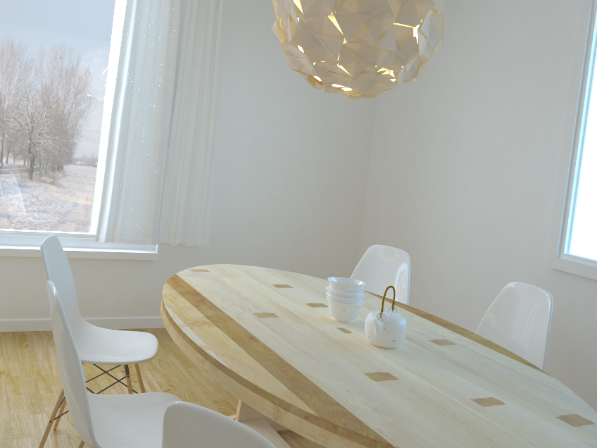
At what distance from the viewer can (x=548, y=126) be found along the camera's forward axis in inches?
142

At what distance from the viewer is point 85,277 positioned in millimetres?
4209

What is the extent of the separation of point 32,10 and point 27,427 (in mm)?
2530

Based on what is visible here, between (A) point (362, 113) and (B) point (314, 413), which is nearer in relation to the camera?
(B) point (314, 413)

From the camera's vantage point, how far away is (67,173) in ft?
13.5

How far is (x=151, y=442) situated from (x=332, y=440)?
2.11 ft

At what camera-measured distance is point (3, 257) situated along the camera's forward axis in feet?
12.9

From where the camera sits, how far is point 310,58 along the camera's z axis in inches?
82.9

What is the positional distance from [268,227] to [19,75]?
6.74 ft

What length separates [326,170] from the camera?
4.96 m

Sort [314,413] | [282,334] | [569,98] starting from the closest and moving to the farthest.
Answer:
[314,413]
[282,334]
[569,98]

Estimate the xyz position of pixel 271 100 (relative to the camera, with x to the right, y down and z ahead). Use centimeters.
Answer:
(-20, -93, 463)

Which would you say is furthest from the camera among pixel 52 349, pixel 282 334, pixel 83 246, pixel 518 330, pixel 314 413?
pixel 83 246

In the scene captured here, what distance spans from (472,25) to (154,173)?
2.38 m

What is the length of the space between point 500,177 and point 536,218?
0.38 meters

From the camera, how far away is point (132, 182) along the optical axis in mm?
4144

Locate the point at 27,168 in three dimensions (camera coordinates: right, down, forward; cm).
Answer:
(-177, -36, 400)

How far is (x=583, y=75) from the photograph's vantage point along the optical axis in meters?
3.36

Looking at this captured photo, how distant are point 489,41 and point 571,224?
133 centimetres

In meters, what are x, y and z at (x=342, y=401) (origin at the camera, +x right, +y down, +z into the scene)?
(0.12, 0.47, 1.71)

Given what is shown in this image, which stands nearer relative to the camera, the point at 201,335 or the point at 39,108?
the point at 201,335

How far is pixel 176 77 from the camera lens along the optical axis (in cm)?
422

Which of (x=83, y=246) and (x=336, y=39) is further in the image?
(x=83, y=246)
